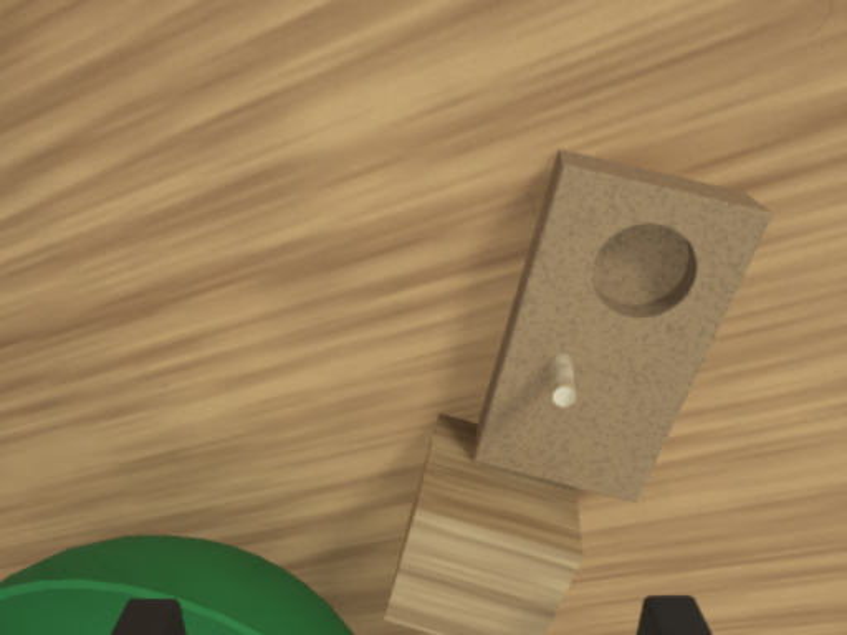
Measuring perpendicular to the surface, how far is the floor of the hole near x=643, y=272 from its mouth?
About 7 millimetres
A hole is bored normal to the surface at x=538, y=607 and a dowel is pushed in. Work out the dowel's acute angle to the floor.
About 90°
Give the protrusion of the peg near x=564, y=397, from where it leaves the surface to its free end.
About 15 millimetres
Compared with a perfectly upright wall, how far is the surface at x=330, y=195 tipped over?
About 90°
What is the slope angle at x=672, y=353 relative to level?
About 0°
